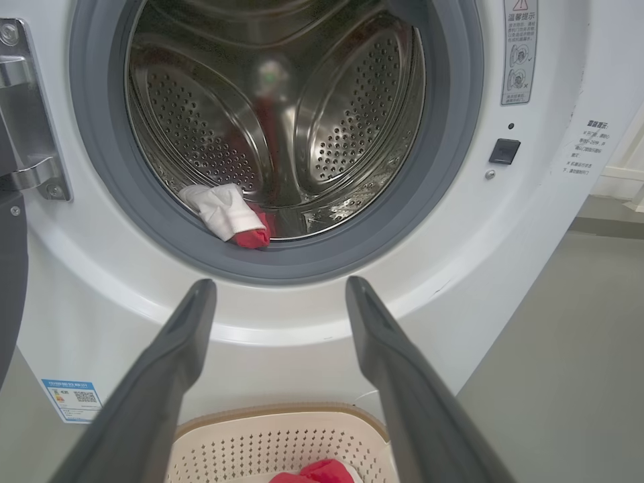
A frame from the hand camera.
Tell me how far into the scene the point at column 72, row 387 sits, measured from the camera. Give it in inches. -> 15.5 in.
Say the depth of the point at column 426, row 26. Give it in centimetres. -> 25.2 cm.
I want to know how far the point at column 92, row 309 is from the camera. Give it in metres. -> 0.319 m.
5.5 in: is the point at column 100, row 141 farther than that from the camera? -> Yes.
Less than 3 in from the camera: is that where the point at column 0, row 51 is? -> No.
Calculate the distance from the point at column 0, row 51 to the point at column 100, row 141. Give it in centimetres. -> 8.6 cm.
